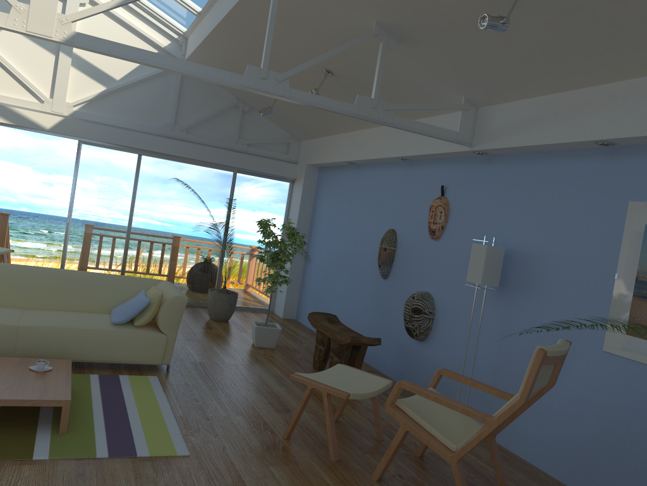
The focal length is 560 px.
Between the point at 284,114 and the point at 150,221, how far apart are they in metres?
2.28

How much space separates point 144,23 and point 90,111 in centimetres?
134

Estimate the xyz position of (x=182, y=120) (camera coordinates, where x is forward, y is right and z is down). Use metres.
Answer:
(7.53, -1.90, -1.64)

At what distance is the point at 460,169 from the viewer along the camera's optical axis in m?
5.03

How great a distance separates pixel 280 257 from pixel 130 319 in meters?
1.86

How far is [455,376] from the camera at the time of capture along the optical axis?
3.57 m

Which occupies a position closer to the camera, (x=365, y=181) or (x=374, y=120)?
(x=374, y=120)

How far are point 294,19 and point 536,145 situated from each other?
2283 mm

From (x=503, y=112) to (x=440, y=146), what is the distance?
80 centimetres

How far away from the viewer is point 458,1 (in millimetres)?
3468

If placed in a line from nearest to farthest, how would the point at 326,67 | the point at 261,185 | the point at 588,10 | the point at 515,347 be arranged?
the point at 588,10 → the point at 515,347 → the point at 326,67 → the point at 261,185

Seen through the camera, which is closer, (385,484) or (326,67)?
(385,484)

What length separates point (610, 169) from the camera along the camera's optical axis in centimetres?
362

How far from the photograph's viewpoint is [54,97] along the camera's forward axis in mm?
6827

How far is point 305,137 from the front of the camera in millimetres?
7865

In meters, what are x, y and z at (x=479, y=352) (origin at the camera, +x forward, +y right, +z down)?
(4.50, 1.25, 0.88)

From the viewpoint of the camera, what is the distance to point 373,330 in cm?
603

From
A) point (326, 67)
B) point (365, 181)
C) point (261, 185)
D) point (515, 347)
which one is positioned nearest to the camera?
point (515, 347)

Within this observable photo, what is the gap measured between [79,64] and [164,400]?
16.0 ft

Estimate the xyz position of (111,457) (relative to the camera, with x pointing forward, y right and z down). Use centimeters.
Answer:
(301, -114, 115)

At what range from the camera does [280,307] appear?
26.5ft

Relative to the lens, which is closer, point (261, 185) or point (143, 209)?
point (143, 209)

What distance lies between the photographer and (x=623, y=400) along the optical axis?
333 centimetres
